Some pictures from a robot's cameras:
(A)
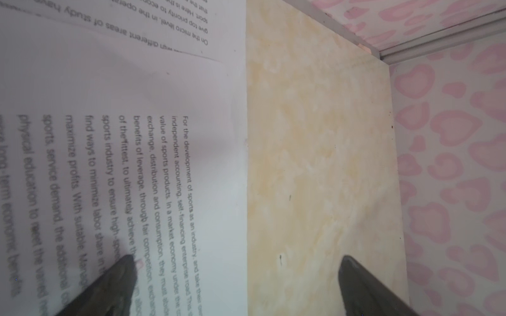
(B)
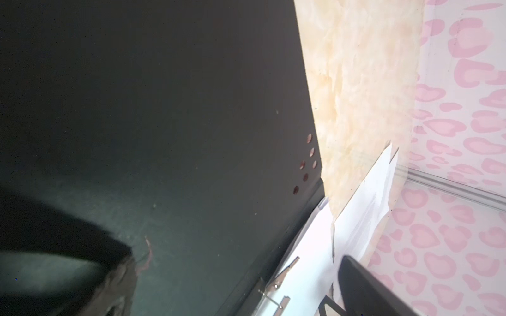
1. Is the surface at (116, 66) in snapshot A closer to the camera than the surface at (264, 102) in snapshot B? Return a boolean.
true
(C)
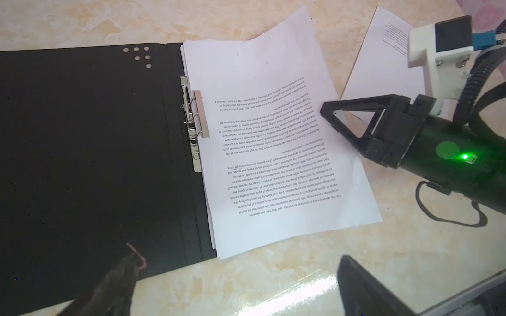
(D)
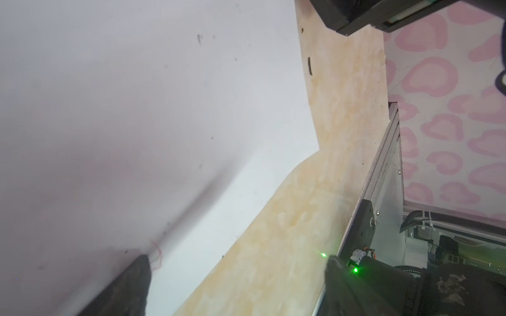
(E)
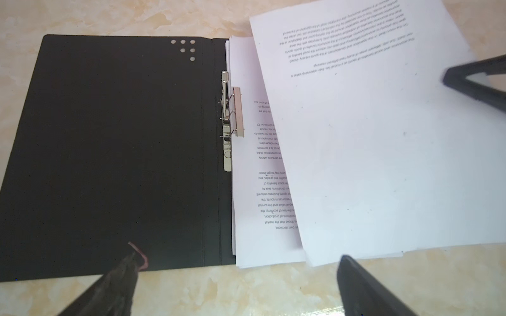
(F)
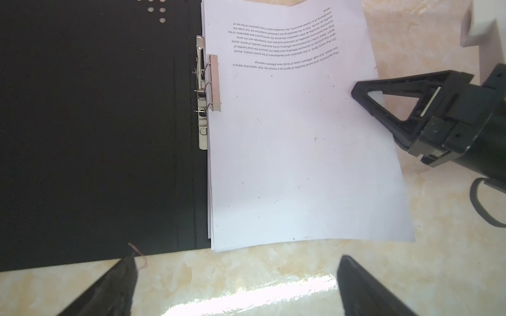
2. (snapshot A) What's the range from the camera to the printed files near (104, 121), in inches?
3in
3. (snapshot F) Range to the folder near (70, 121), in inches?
9in
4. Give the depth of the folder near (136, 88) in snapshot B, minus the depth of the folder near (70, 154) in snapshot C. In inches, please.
-7in
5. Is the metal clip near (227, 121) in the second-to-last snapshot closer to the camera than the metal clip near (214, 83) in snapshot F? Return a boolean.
false
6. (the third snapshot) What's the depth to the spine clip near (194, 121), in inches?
12in
